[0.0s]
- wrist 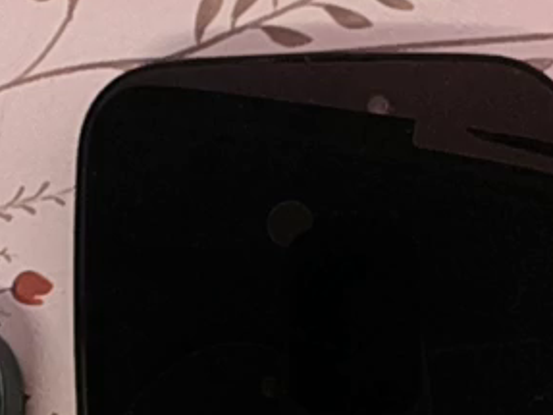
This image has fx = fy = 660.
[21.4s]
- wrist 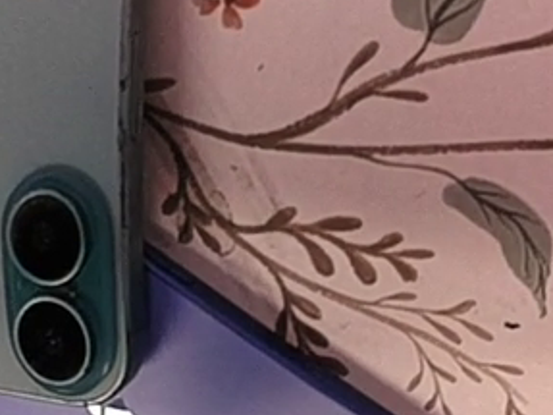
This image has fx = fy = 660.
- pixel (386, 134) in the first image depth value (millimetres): 89
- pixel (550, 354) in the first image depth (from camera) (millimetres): 82
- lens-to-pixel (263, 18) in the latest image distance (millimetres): 108
